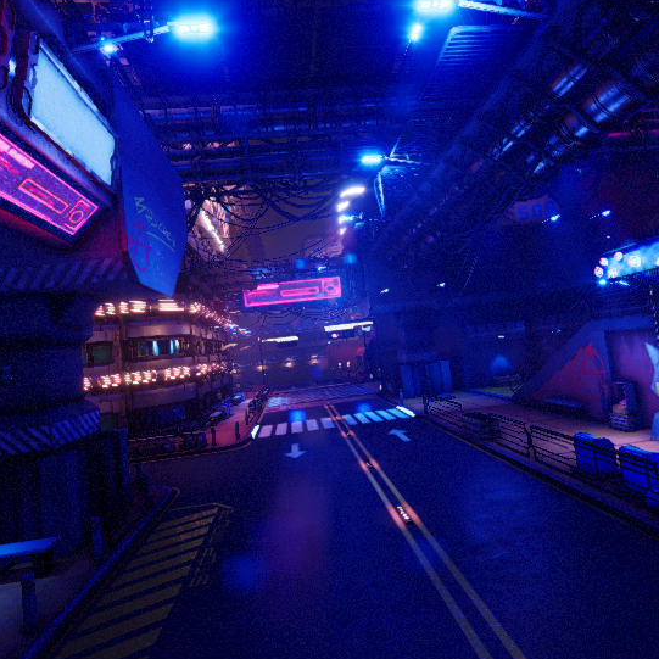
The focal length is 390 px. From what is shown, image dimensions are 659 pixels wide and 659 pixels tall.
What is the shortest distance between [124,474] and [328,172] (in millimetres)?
16694

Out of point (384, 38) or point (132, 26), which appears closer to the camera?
point (132, 26)

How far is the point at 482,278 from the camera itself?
33.9 meters

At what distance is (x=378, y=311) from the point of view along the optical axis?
3241 centimetres

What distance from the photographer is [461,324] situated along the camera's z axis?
3498cm

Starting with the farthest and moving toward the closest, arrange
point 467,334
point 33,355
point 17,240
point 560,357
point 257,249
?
point 257,249 > point 467,334 > point 560,357 > point 33,355 > point 17,240

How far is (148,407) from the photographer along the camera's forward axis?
85.8 feet

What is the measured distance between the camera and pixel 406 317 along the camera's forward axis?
32769mm

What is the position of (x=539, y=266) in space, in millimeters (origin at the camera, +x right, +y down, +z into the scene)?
(17976, -5463, 33433)

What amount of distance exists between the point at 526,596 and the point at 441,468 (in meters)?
7.54

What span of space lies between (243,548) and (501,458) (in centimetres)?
1015

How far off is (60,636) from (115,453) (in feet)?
23.0

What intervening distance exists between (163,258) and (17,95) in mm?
7550

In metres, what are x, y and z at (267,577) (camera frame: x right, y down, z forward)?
(-1.40, 5.60, 8.84)

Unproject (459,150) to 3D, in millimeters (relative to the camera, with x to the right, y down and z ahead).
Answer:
(5326, -7320, 15856)

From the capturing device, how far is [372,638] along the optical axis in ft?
21.9

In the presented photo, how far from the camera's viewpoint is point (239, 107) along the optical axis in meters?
20.5

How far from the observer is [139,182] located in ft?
40.8

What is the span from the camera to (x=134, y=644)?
23.6ft

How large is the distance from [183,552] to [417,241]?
72.9ft

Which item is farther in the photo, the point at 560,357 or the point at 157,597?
the point at 560,357

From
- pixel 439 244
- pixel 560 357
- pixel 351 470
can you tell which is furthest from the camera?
pixel 439 244

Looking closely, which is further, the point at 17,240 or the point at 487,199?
the point at 487,199
